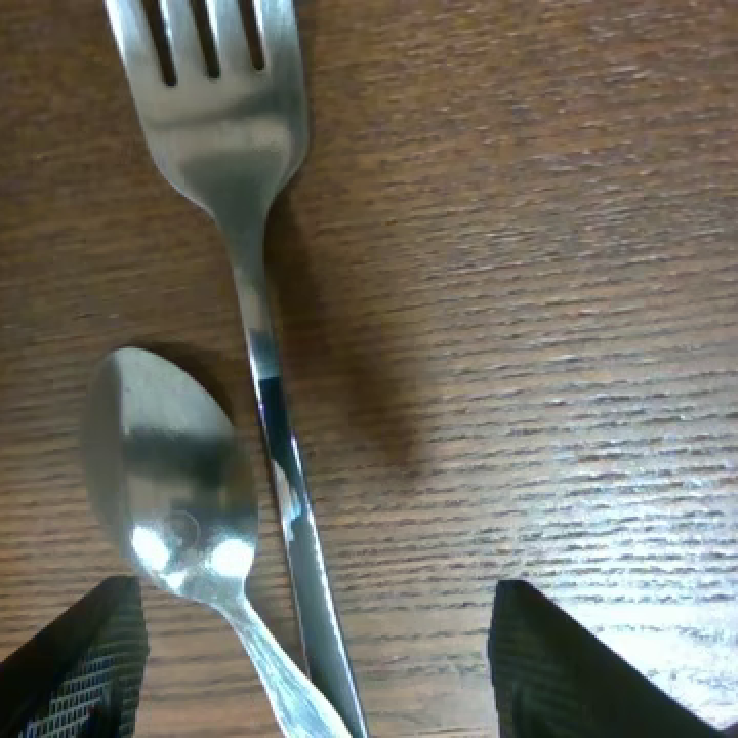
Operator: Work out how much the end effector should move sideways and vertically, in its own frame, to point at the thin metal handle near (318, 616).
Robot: Right 0.002 metres, down 0.022 metres
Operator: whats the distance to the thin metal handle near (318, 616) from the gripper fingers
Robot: 0.031 metres
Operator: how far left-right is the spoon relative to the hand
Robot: Left 0.024 metres
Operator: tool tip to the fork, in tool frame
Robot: Left 0.013 metres, up 0.063 metres, forward 0.034 metres
